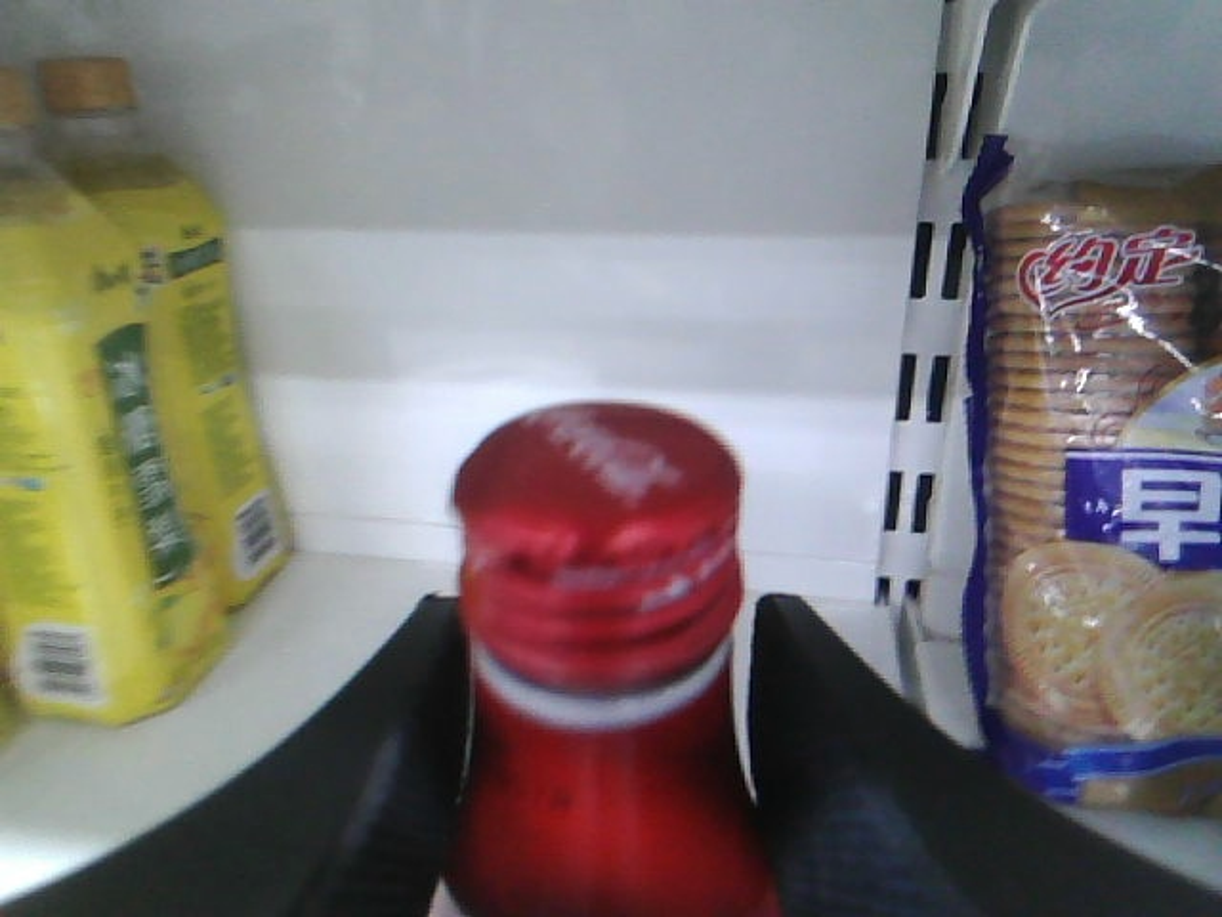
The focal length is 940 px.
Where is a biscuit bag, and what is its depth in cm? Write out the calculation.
Location: (1093, 602)
Opposite edges: (1093, 180), (1093, 803)
Size in the image = 803 − 180 = 623 px
Real size ≈ 19.4 cm
Distance = focal length × real size / size in the image = 940 × 19.4 / 623 = 29.3 cm
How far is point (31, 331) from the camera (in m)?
0.288
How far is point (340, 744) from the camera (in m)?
0.082
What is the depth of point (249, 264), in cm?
40.9
